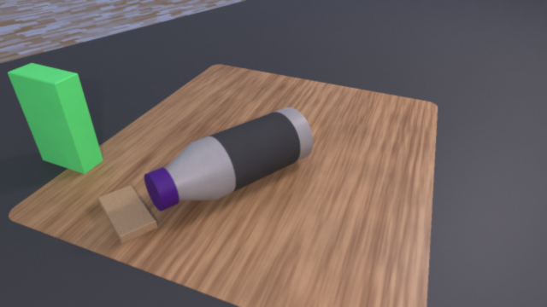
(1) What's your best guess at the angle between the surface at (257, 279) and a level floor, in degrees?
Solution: 0
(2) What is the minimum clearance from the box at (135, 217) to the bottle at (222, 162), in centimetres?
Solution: 0.6
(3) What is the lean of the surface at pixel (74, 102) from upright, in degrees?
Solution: 0
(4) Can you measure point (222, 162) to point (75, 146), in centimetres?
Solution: 13.1
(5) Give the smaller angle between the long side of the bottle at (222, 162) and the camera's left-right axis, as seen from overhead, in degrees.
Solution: 39
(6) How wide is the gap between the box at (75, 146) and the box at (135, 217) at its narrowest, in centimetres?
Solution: 4.6
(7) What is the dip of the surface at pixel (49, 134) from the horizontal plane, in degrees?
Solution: 90
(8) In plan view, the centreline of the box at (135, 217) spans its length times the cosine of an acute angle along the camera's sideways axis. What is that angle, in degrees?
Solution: 52
